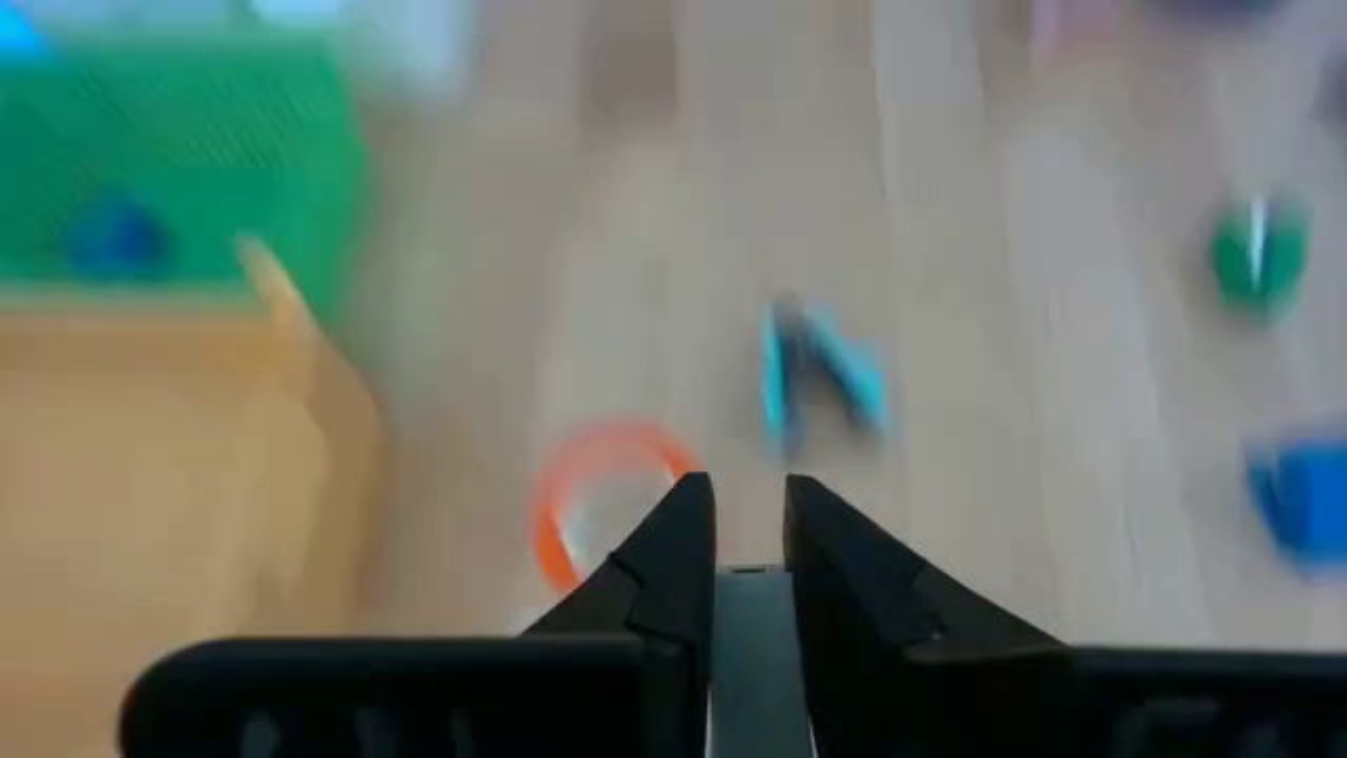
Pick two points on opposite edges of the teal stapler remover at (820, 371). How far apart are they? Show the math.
Real size ~ 4.6 cm
Edge pixels: (763, 380), (875, 363)
Size in pixels = sqrt((875 - 763)**2 + (380 - 363)**2) = 113 px
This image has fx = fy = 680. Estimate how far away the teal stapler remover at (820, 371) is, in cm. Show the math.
Distance from the camera = focal length * real size / size in pixels = 680 * 4.6 / 113 = 27.7 cm
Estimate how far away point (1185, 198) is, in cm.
28.9
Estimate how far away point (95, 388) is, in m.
0.276
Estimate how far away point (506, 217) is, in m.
0.311
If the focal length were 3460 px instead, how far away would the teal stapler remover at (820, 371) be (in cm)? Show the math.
Distance from the camera = focal length * real size / size in pixels = 3460 * 4.6 / 113 = 140.8 cm
